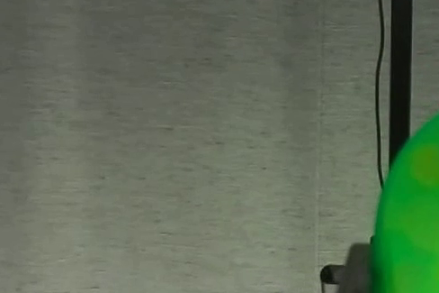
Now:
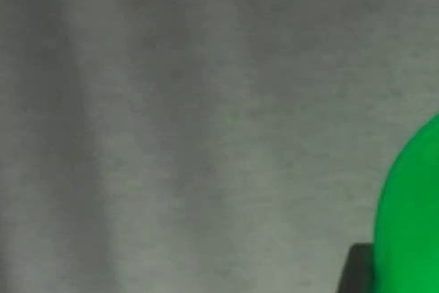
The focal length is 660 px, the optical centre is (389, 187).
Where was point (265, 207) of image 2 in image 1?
[78, 214]
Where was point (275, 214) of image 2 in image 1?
[87, 222]
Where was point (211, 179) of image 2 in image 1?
[27, 178]
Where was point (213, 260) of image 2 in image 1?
[13, 253]
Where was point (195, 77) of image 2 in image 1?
[31, 81]
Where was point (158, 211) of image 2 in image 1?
out of view
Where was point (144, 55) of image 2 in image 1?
out of view
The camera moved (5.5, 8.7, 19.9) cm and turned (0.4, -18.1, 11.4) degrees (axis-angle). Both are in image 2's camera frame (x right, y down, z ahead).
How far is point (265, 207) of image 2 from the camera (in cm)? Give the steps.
Same point in image 1: (78, 214)
Lens distortion: small
Corrected for the turn = (78, 214) rotated by (-0.4, 18.1, -11.4) degrees = (316, 252)
Parallax in x = 316 − 265 = 51 px
Pixels from centre = 316 − 389 = -73 px
Depth = (focal length × move right − pixels from centre × move ahead) / parallax = (660 × 5.5 − (-73) × 19.9) / 51 = (3630 − (-1452.7)) / 51 = 5082.7 / 51 = 99.7 cm
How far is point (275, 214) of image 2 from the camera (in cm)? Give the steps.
Same point in image 1: (87, 222)
Lens distortion: small
Corrected for the turn = (87, 222) rotated by (-0.4, 18.1, -11.4) degrees = (324, 258)
Parallax in x = 324 − 275 = 49 px
Pixels from centre = 324 − 389 = -65 px
Depth = (focal length × move right − pixels from centre × move ahead) / parallax = (660 × 5.5 − (-65) × 19.9) / 49 = (3630 − (-1293.5)) / 49 = 4923.5 / 49 = 100.5 cm
